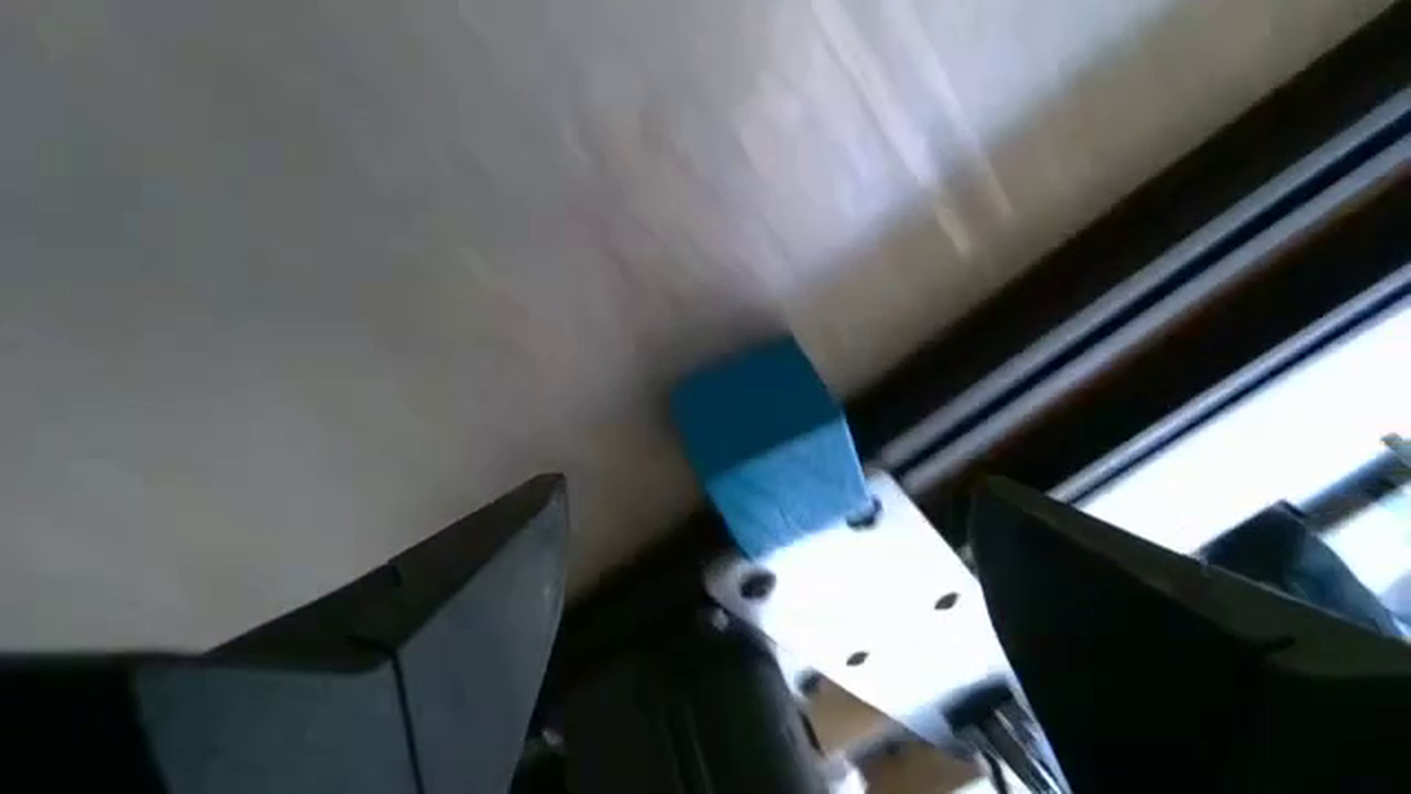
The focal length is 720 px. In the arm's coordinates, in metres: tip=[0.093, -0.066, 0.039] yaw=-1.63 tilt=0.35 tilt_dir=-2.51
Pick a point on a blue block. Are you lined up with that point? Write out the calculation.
Blue block: at (757, 415)
Going straight down, the gripper lands at: (706, 361)
Gap right in the image: about 0.006 m
Gap up in the image: about -0.004 m
Image right, in the arm's axes = (cos(yaw), sin(yaw)) = (cos(-1.63), sin(-1.63)) = (-0.059, -0.998)
Image up, in the arm's axes = (-sin(yaw), cos(yaw)) = (0.998, -0.059)
Move = gap right * image right + gap up * image up = 0.006 * (-0.059, -0.998) + (-0.004) * (0.998, -0.059) = (-0.004, -0.006) m
Goal = tip + move = (0.093, -0.066) + (-0.004, -0.006) = (0.089, -0.072) m
Length of the move = sqrt((-0.004)^2 + (-0.006)^2) = 0.007 m
Lined up (within 0.02 m)? 0.007 < 0.02, so yes
